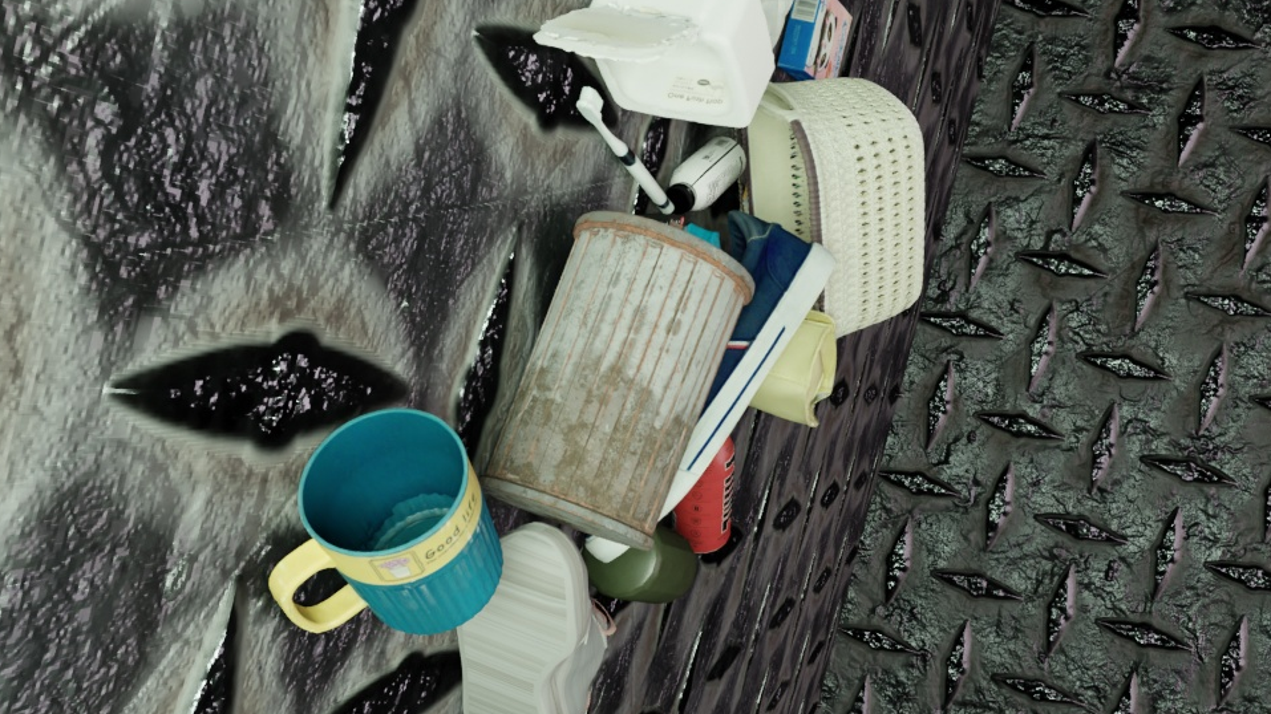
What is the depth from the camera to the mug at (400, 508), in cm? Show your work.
Opposite edges: (270, 574), (501, 574)
Physical size across the view ≈ 12.0 cm
Apparent size = 501 − 270 = 231 px
Focal length ≈ 1220 px
Depth = focal length × physical size / apparent size = 1220 × 12.0 / 231 = 63.4 cm
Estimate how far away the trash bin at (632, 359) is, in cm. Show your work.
Opposite edges: (673, 226), (555, 520)
Physical size across the view ≈ 21.3 cm
Apparent size = √((673 − 555)² + (520 − 226)²) = 317 px
Depth = focal length × physical size / apparent size = 1220 × 21.3 / 317 = 82.0 cm
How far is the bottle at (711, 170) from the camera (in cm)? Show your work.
Opposite edges: (673, 210), (742, 147)
Physical size across the view ≈ 7.8 cm
Apparent size = √((742 − 673)² + (210 − 147)²) = 93 px
Depth = focal length × physical size / apparent size = 1220 × 7.8 / 93 = 102.3 cm
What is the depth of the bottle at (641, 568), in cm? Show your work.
Opposite edges: (584, 562), (699, 562)
Physical size across the view ≈ 10.5 cm
Apparent size = 699 − 584 = 115 px
Depth = focal length × physical size / apparent size = 1220 × 10.5 / 115 = 111.4 cm
